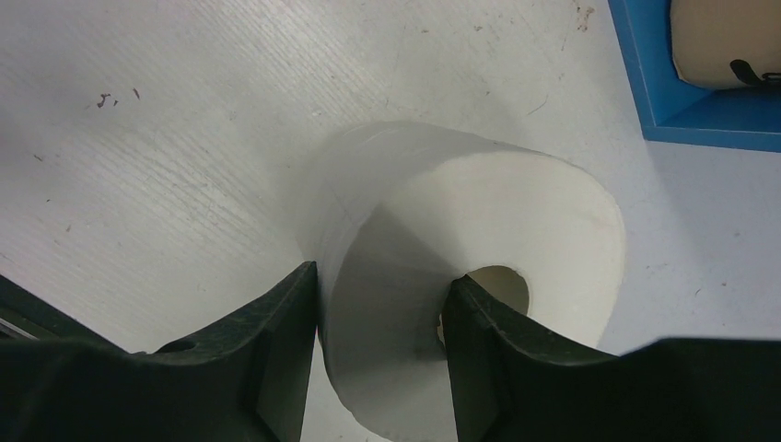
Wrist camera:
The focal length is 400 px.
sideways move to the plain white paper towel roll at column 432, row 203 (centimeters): 1.6 to the right
